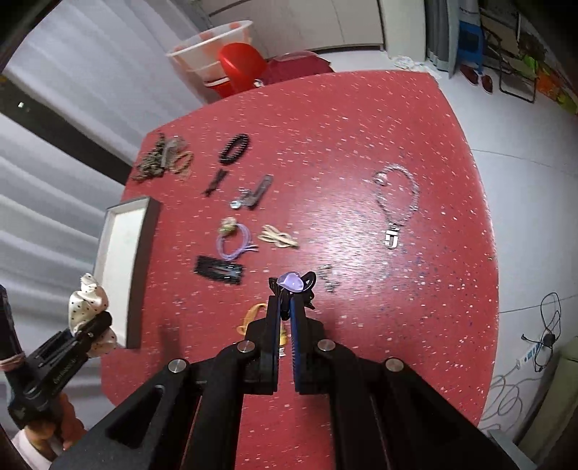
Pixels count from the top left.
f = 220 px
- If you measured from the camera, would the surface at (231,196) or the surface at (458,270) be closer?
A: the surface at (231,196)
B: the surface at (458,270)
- B
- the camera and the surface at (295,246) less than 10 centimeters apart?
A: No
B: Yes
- A
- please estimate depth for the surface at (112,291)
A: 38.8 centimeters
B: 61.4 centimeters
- A
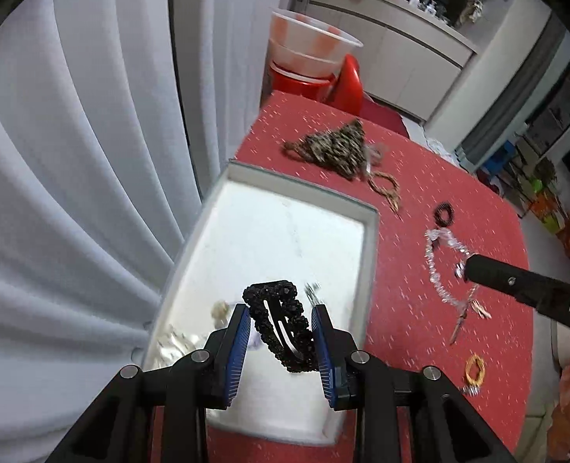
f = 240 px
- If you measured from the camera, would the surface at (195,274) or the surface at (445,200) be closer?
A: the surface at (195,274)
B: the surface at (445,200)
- A
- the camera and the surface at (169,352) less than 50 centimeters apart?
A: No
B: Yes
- B
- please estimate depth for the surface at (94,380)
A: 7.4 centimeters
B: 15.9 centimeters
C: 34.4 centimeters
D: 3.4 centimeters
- C
